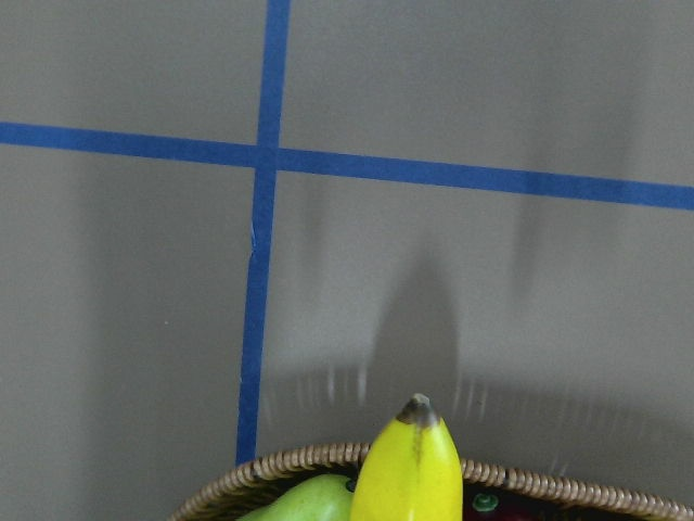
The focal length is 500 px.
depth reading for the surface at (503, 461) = 24.7 centimeters.
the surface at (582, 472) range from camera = 24.5 centimeters.
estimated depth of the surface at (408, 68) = 21.7 centimeters.
